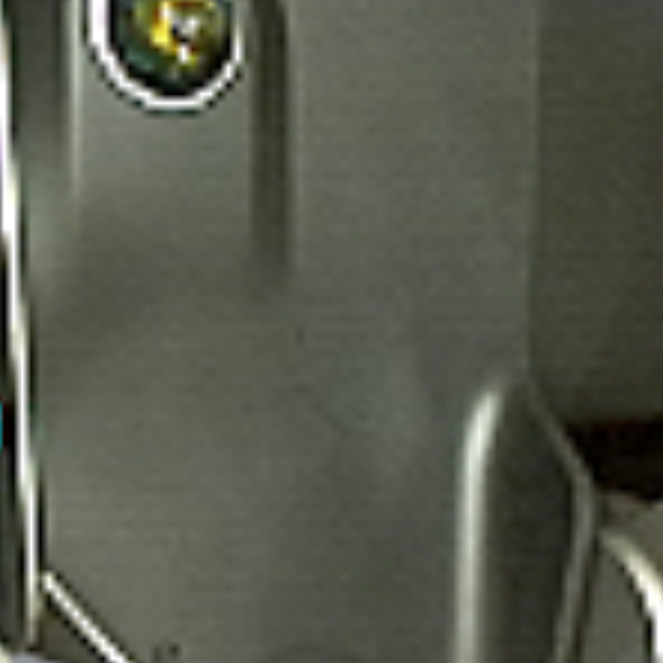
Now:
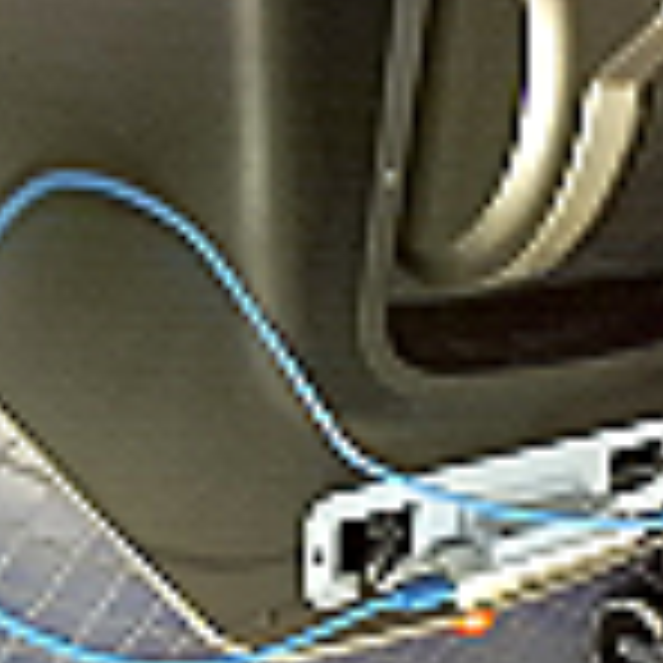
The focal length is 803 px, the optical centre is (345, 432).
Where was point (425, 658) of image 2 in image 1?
out of view
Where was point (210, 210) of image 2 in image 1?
out of view
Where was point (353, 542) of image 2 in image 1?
out of view
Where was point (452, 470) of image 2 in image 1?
out of view
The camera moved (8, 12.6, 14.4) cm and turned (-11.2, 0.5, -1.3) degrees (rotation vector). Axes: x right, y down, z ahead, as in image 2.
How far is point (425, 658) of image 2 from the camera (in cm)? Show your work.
In image 1: out of view, so can't triangulate
Estimated depth ≈ 99.1 cm
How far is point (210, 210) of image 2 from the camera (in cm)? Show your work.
In image 1: out of view, so can't triangulate
Estimated depth ≈ 26.2 cm
